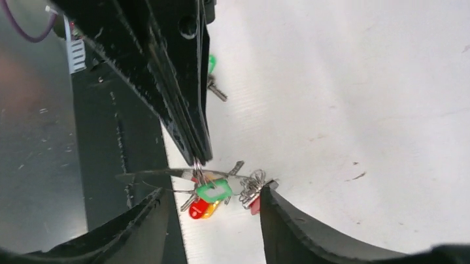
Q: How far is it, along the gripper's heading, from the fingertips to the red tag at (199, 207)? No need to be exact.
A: Close to 10cm.
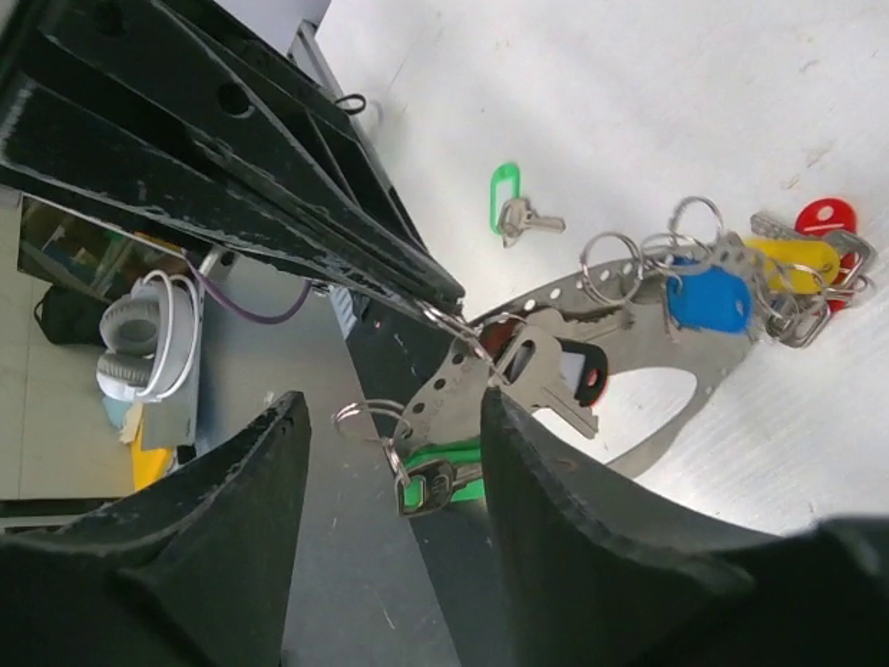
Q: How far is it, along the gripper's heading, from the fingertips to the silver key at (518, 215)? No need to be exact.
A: Close to 23cm.
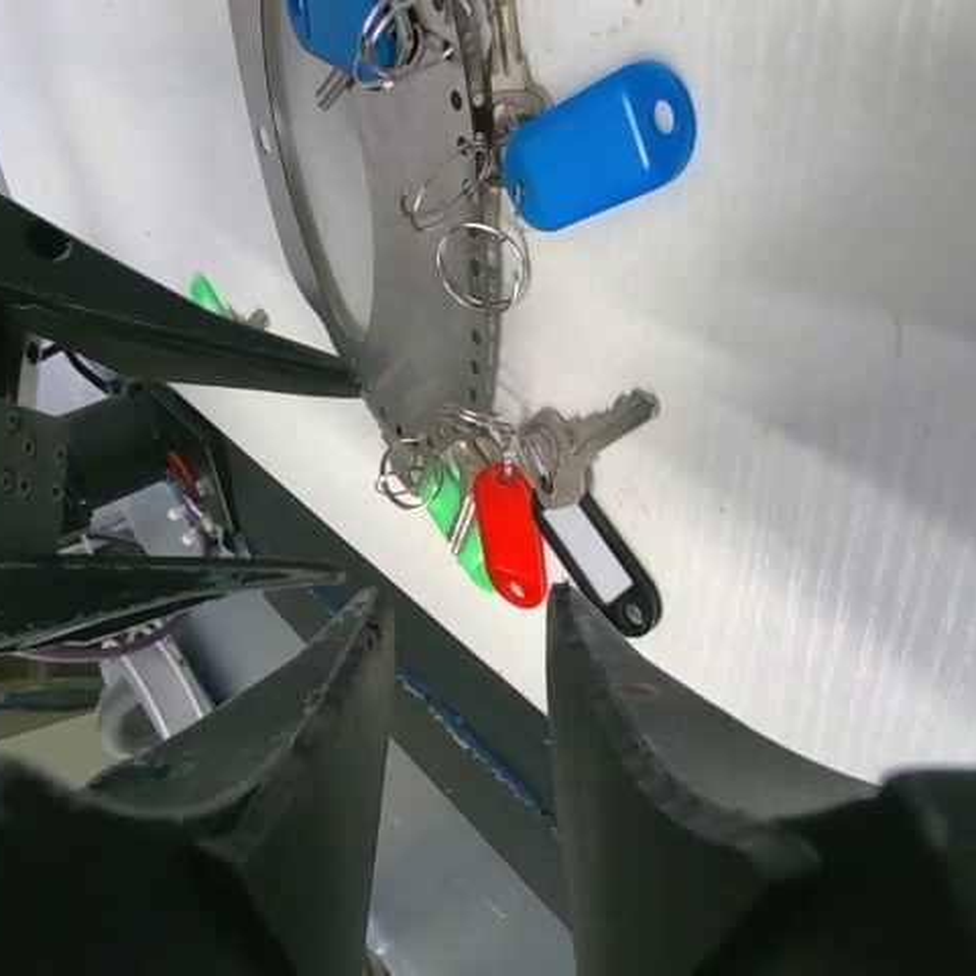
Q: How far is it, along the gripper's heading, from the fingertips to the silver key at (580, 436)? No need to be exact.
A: Close to 7cm.
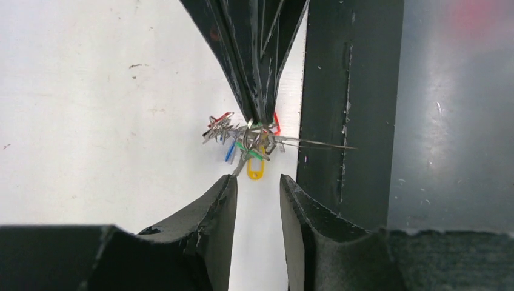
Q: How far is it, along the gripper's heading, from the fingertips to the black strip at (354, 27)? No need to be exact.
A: Close to 27cm.
